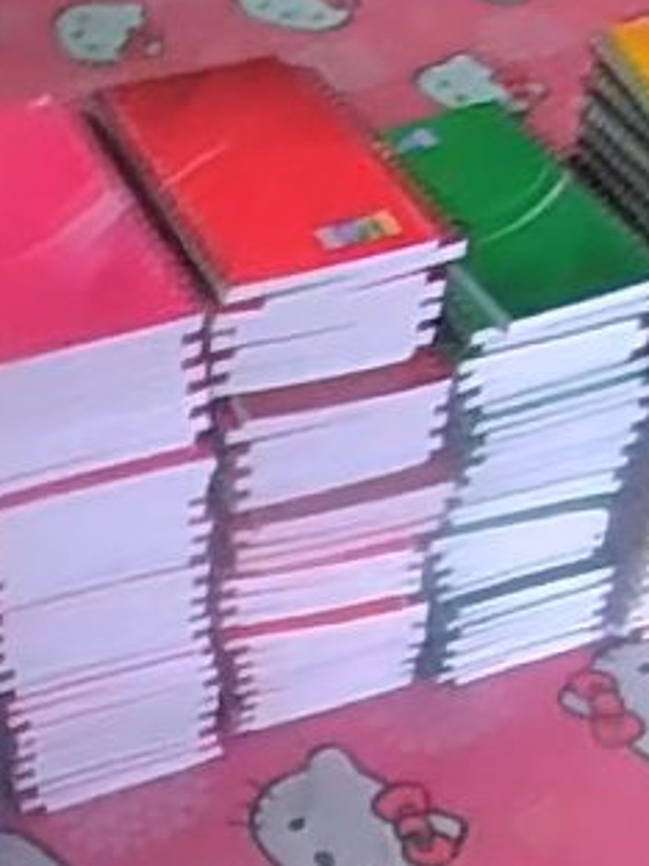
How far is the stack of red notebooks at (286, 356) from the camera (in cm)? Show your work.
Edges: (242, 60), (387, 692)
Real size ≈ 27.1 cm
Size in the image = √((387 - 242)² + (692 - 60)²) = 648 px
Focal length ≈ 1560 px
Distance from the camera = focal length · real size / size in the image = 1560 · 27.1 / 648 = 65.2 cm
